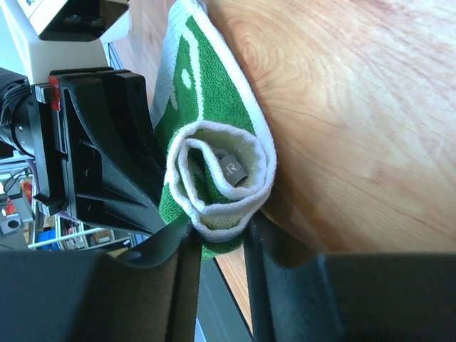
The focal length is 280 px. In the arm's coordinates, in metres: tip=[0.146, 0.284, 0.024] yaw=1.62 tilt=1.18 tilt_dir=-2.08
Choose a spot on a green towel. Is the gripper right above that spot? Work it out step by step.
Green towel: pixel (221, 177)
Where the gripper would land: (249, 201)
Gap right in the image ≈ 0.023 m (measured parallel to the ground, though from here the point appears left of the landing spot)
Gap up in the image ≈ 0.028 m
Image right, in the arm's axes = (cos(yaw), sin(yaw)) = (cos(1.62), sin(1.62)) = (-0.049, 0.999)
Image up, in the arm's axes = (-sin(yaw), cos(yaw)) = (-0.999, -0.049)
Move = gap right × image right + gap up × image up = 0.023 × (-0.049, 0.999) + 0.028 × (-0.999, -0.049) = (-0.029, 0.022) m
Target = tip + move = (0.146, 0.284) + (-0.029, 0.022) = (0.117, 0.306) m
Distance to move = √((-0.029)² + 0.022²) = 0.036 m
Lined up (within 0.02 m)? 0.036 ≥ 0.02, so no
